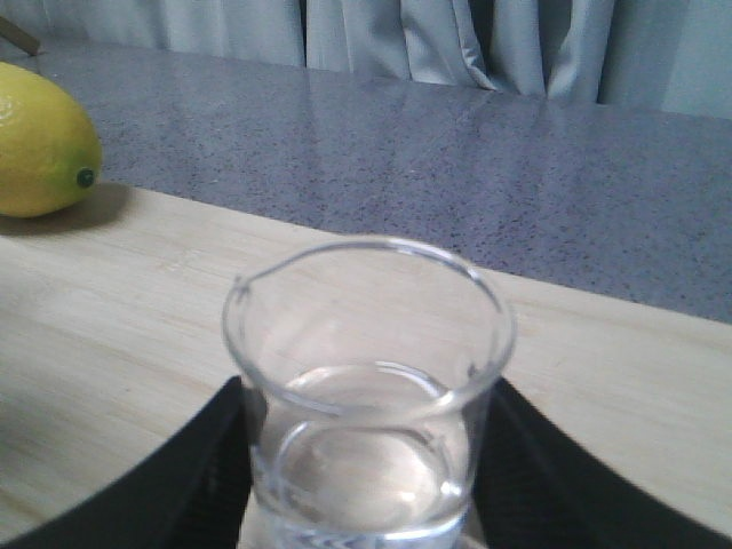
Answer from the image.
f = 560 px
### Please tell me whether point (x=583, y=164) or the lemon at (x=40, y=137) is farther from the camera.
point (x=583, y=164)

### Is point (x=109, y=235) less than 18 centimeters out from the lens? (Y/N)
N

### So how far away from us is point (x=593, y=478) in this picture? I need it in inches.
3.0

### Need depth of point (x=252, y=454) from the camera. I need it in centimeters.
10.2

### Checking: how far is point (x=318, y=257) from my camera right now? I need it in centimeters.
23.0

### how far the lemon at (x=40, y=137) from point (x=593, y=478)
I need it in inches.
9.2

